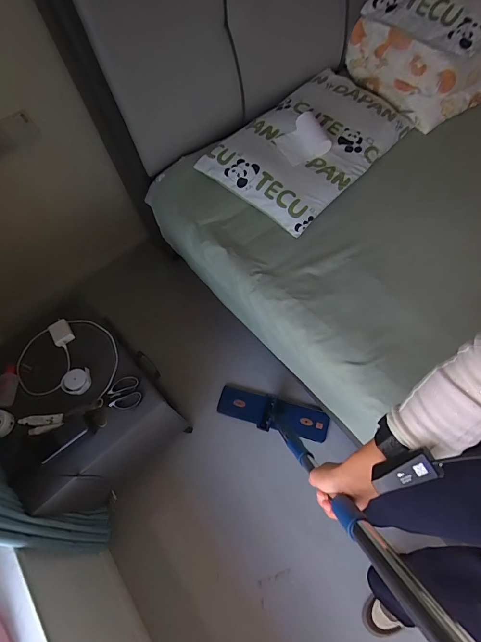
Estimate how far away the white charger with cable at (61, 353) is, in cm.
94.2
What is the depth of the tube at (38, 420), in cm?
87.2
